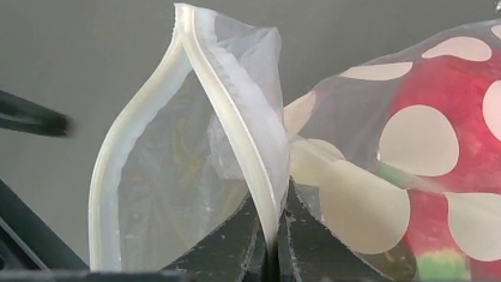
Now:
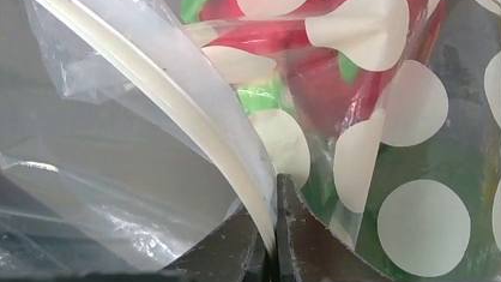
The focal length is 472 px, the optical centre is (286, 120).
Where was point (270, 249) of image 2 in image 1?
on the gripper
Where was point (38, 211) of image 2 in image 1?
out of view
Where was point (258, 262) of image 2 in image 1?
on the gripper
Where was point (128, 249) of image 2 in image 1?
out of view
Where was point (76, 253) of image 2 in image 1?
out of view
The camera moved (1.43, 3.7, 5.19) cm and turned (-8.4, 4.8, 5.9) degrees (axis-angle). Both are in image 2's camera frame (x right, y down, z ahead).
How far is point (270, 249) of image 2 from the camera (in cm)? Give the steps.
Same point in image 1: it moves with the camera, so can't triangulate
Depth by eye: about 9.1 cm
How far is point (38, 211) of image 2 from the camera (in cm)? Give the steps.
Same point in image 1: out of view, so can't triangulate
Depth by eye: about 30.9 cm
